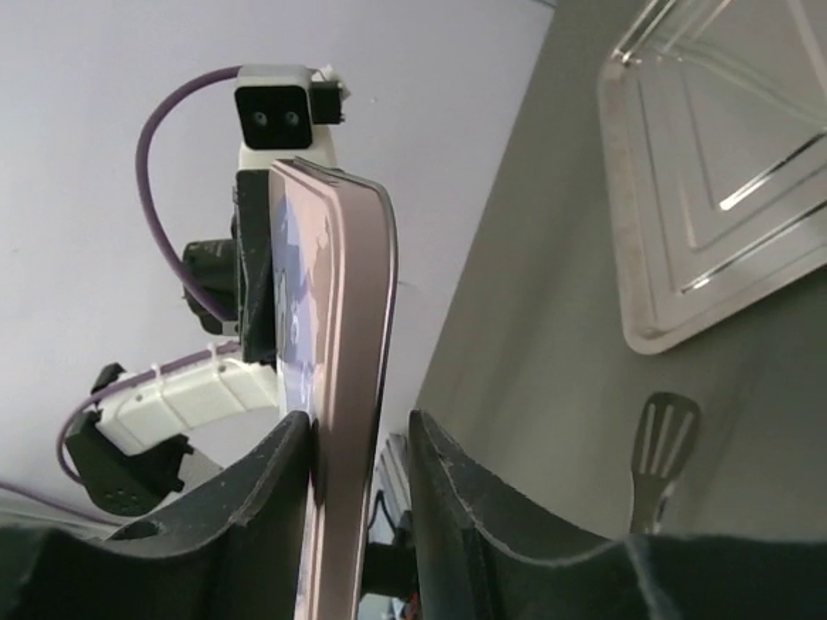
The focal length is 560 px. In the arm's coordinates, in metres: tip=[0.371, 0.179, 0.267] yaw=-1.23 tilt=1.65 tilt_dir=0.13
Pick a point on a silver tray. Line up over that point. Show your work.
Silver tray: at (715, 84)
Spot straight below the gripper: (359, 420)
Error right in the image ≈ 0.110 m
Error up in the image ≈ 0.335 m
Image right, in the arm's axes = (cos(yaw), sin(yaw)) = (cos(-1.23), sin(-1.23)) = (0.334, -0.942)
Image up, in the arm's axes = (-sin(yaw), cos(yaw)) = (0.942, 0.334)
Move = error right × image right + error up × image up = 0.110 × (0.334, -0.942) + 0.335 × (0.942, 0.334) = (0.352, 0.008) m
Goal = tip + move = (0.371, 0.179) + (0.352, 0.008) = (0.723, 0.187) m
Distance to move = √(0.352² + 0.008²) = 0.352 m
Lined up to begin with (within 0.02 m)? 0.352 ≥ 0.02, so no
